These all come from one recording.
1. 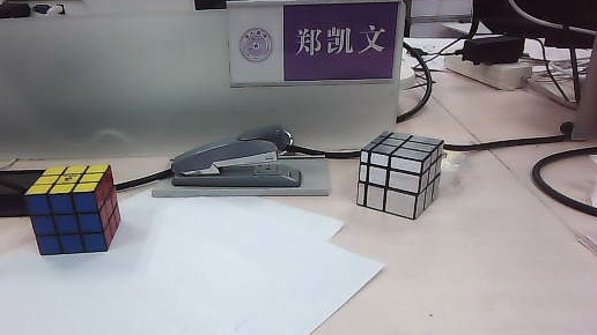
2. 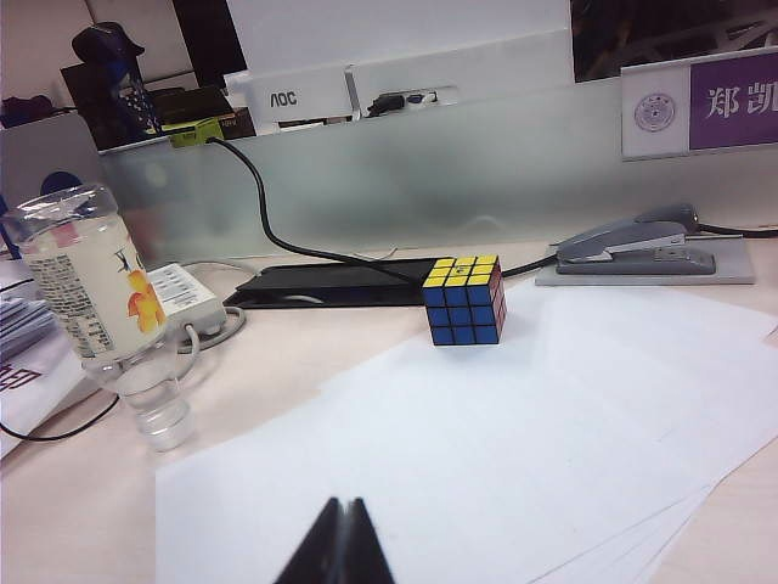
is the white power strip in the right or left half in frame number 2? Left
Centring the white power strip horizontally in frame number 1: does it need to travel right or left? Left
